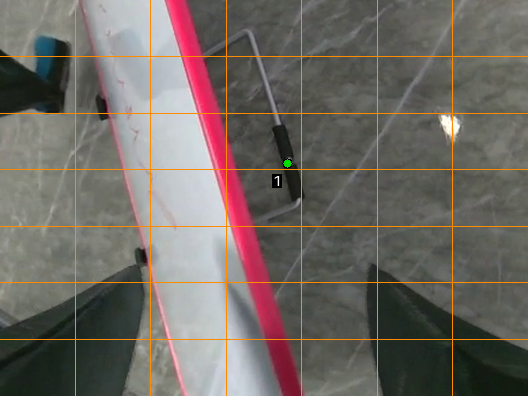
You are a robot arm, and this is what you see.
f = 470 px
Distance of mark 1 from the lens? 363 mm
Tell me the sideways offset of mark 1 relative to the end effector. right 18 mm
